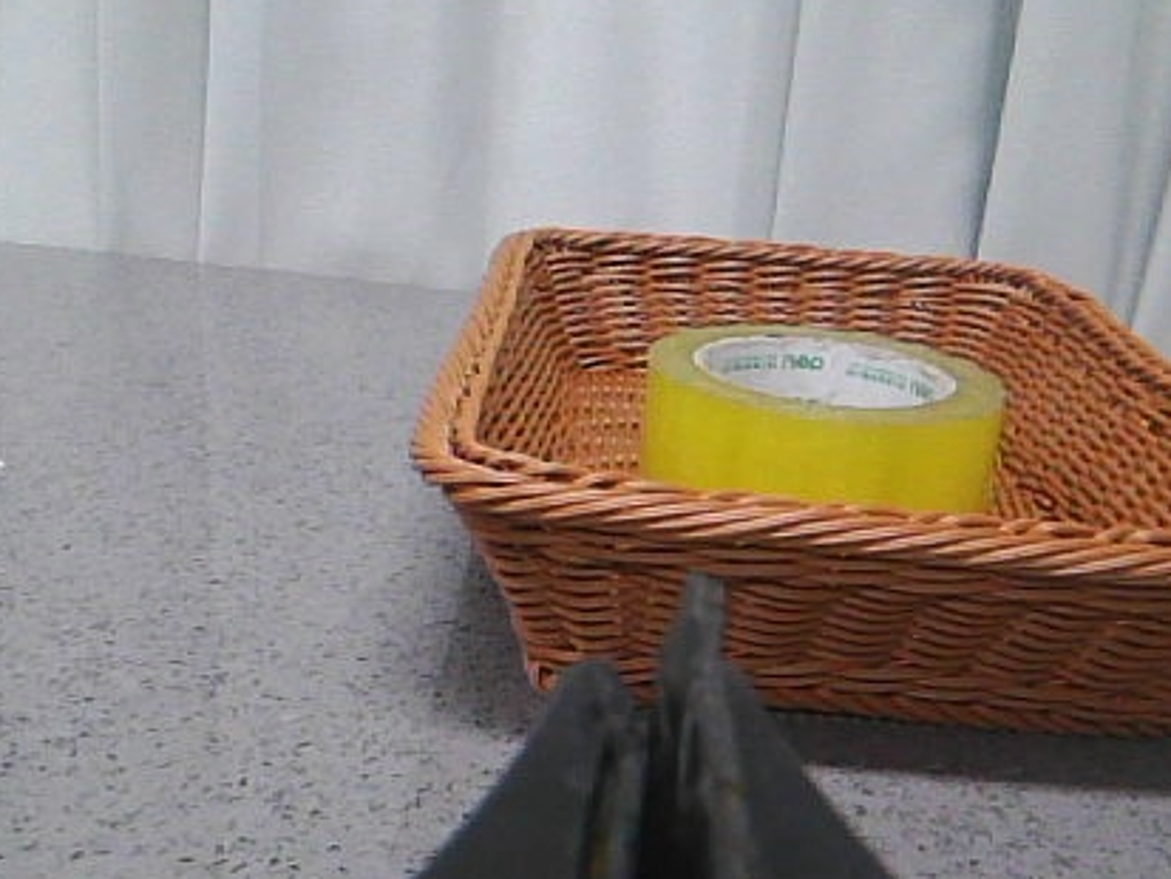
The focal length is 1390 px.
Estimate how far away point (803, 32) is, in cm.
73.7
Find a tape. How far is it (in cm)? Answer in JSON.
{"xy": [812, 412], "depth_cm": 38.5}
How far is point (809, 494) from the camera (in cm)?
38.7
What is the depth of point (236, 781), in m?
0.301
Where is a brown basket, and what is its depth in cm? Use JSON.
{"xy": [1163, 551], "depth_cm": 30.4}
